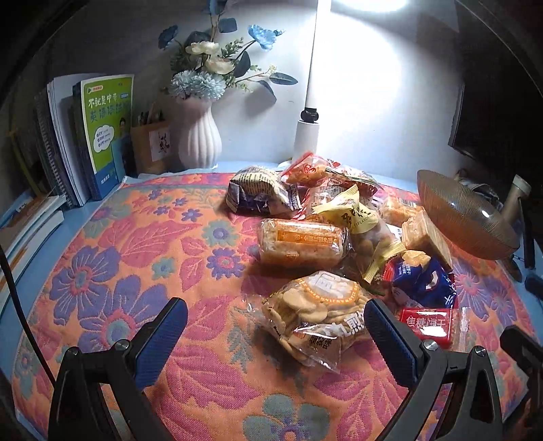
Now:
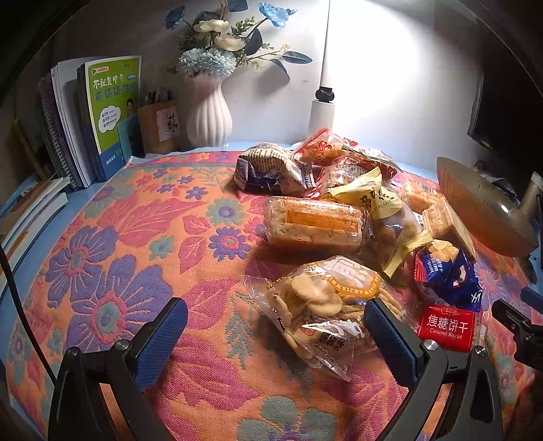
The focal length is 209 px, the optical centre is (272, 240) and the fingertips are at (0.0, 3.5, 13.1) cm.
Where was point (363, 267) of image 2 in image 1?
[343, 279]
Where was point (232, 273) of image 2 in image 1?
[230, 290]
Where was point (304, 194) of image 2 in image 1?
[291, 215]
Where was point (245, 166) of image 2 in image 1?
[236, 190]
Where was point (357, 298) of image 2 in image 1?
[339, 306]
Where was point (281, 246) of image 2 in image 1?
[273, 262]
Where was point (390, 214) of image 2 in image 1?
[368, 229]
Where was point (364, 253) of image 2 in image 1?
[345, 265]
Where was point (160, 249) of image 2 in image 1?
[162, 269]
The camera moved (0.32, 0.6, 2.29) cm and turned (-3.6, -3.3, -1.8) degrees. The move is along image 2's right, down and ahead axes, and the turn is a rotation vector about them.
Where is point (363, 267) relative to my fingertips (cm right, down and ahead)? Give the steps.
In image 1: (343, 279)
Lens distortion: small
With the camera's turn undone = (343, 279) rotated by (3.6, 3.3, 1.8) degrees = (355, 269)
Parallax in x = 355 − 363 = -8 px, too small to triangulate
Depth ≈ 13.7 cm
Right of the camera ≈ 6.4 cm
Down from the camera ≈ 1.9 cm
Offset = (right, down, depth) − fingertips = (6.4, 1.9, 13.7) − (0.0, 3.5, 13.1) = (6.4, -1.6, 0.6) cm
If I closed now, would that point be between the fingertips? no
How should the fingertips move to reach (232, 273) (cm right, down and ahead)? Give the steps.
In image 1: (230, 290)
Lens distortion: too large to triangulate
Depth ≈ 16.8 cm
Right of the camera = (x − centre x) × depth ÷ focal length = (232 − 272) × 16.8 ÷ 209 = -3.2 cm
Down from the camera = (y − centre y) × depth ÷ focal length = (273 − 240) × 16.8 ÷ 209 = 2.7 cm
Offset = (right, down, depth) − fingertips = (-3.2, 2.7, 16.8) − (0.0, 3.5, 13.1) = (-3.2, -0.8, 3.7) cm
If I closed now, would that point be between the fingertips? no
